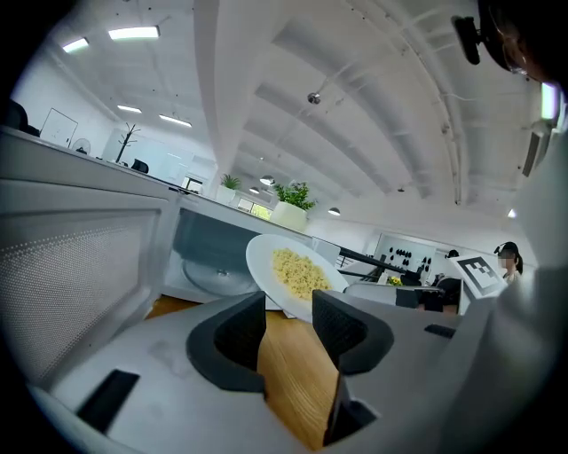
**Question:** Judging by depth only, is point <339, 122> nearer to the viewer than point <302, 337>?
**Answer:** no

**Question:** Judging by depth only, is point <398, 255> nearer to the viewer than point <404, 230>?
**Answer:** no

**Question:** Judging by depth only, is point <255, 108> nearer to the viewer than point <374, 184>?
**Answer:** yes

